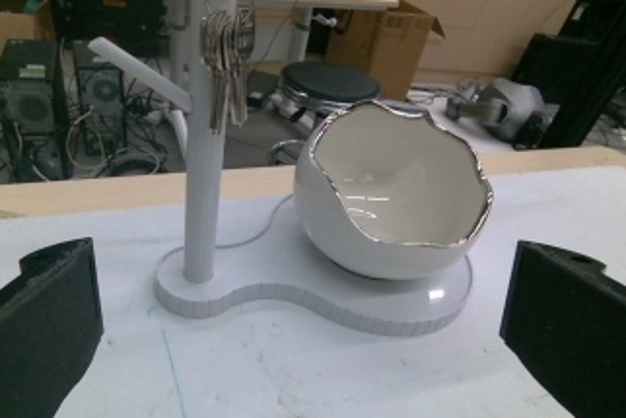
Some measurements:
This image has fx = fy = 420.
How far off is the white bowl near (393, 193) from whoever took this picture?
35.3 centimeters

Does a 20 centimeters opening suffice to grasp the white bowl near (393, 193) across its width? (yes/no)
yes

